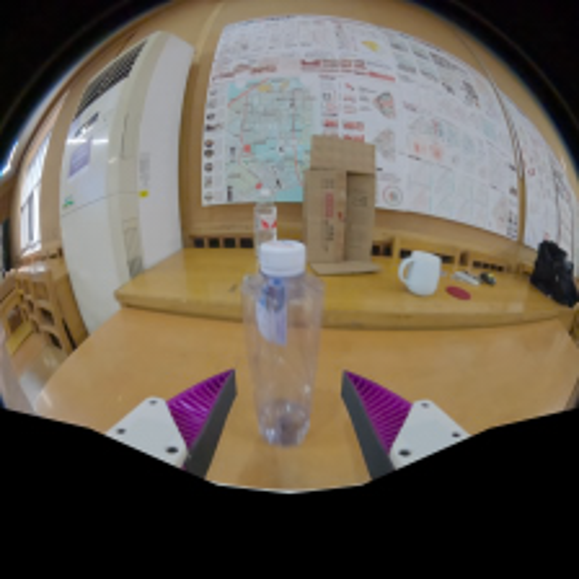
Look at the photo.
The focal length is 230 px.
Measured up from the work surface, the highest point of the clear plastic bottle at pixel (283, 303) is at 9.0 inches.
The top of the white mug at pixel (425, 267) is 5.7 inches above the work surface.
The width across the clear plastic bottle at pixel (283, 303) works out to 2.1 inches.
